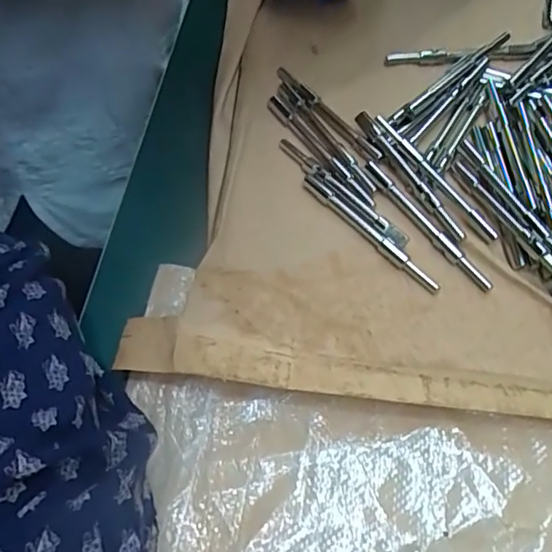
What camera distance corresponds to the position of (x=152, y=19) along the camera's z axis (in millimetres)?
384

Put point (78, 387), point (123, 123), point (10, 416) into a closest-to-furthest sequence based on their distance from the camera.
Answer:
point (10, 416)
point (78, 387)
point (123, 123)

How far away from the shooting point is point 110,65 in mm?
405

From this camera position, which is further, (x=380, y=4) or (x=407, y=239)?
(x=380, y=4)

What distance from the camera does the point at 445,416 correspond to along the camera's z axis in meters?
0.298

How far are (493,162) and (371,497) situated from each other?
0.234 metres

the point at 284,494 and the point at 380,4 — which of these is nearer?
the point at 284,494

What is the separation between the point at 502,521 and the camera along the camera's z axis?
272 millimetres

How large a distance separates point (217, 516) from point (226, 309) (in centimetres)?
10.4

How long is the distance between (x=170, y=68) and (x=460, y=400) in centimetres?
32.8

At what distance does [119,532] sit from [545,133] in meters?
0.354

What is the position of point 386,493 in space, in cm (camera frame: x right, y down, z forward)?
(5.5, 10.8, 27.9)

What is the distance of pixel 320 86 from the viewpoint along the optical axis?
1.427 ft

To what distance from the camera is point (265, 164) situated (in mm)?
386

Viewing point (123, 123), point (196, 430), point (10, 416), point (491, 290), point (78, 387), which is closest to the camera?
point (10, 416)

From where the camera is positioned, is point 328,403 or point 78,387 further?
point 328,403

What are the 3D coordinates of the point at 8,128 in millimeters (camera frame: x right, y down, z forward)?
(-195, -107, 409)

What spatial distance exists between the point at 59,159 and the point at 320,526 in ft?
1.103

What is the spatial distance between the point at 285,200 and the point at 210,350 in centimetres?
12.7

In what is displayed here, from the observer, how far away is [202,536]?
27.0 centimetres

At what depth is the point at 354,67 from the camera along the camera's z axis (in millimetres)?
436

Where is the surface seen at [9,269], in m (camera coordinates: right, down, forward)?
(-0.133, -0.003, 0.279)

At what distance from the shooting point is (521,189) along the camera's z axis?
1.192 feet
